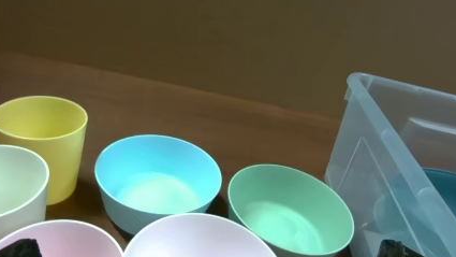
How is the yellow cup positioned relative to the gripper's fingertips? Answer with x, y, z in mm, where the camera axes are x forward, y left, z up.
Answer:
(239, 164, 44)
